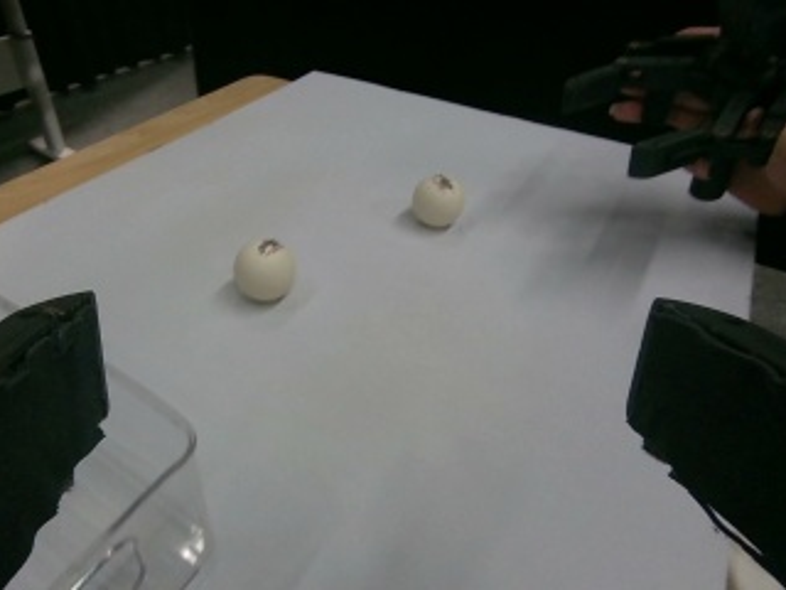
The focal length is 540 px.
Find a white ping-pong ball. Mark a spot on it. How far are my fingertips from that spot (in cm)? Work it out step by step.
Where the fingertips would meet: at (362, 330), depth ≈ 11.4 cm
White ping-pong ball: at (264, 264), depth ≈ 33.3 cm
Forward = object depth - fingertip depth = 33.3 - 11.4 = 21.9 cm
Right of the fingertips ≈ -4.3 cm
Down from the fingertips ≈ -2.7 cm
Straight-line distance = sqrt(forward^2 + right^2 + down^2) = sqrt(21.9^2 + (-4.3)^2 + (-2.7)^2) = 22.5 cm
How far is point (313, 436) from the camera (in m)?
0.278
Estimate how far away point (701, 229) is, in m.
0.427
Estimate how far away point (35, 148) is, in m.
1.846
